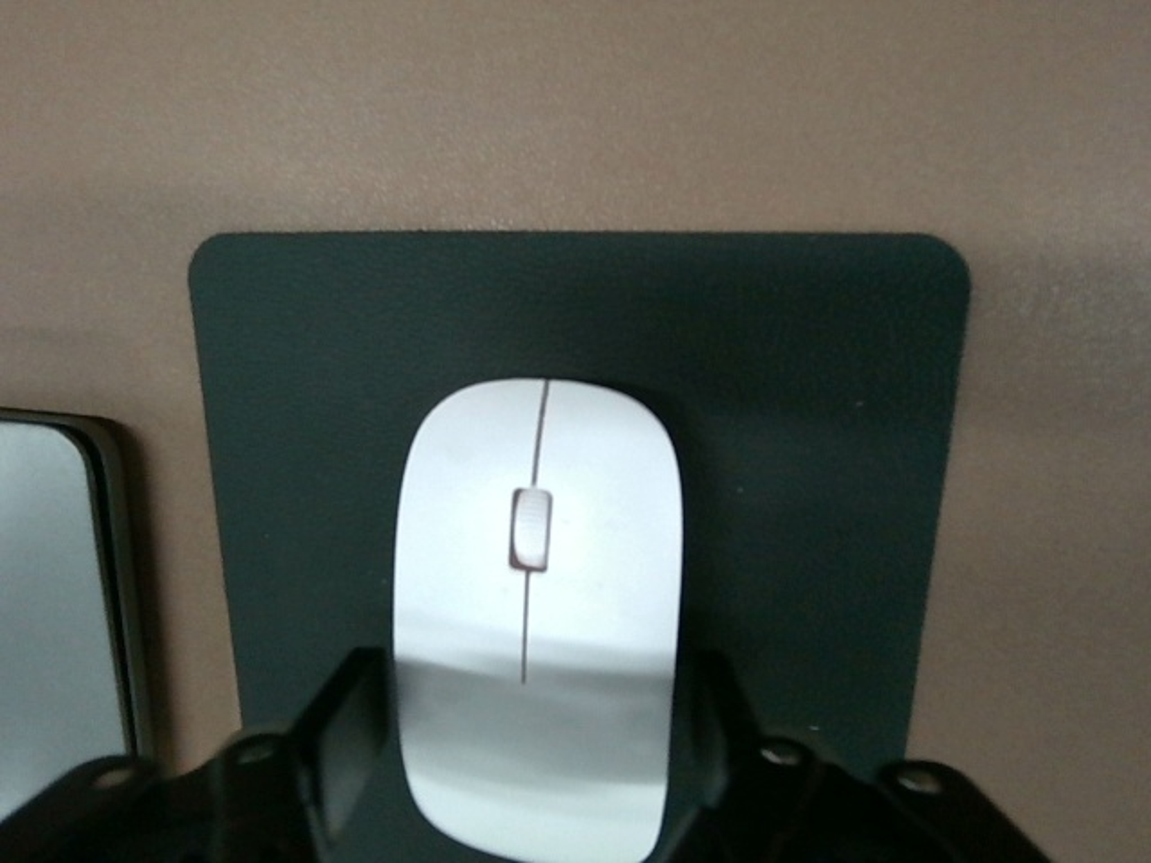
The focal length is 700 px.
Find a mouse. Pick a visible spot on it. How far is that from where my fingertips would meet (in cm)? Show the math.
Where the fingertips would meet: pixel (537, 702), depth ≈ 16.4 cm
Mouse: pixel (538, 603), depth ≈ 13.9 cm
Forward = object depth - fingertip depth = 13.9 - 16.4 = -2.5 cm
Right of the fingertips ≈ 0.2 cm
Down from the fingertips ≈ -2.9 cm
Total distance = √(forward² + right² + down²) = √((-2.5)² + 0.2² + (-2.9)²) = 3.8 cm
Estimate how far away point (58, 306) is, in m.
0.16
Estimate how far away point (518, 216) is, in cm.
14.0
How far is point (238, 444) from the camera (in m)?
0.16
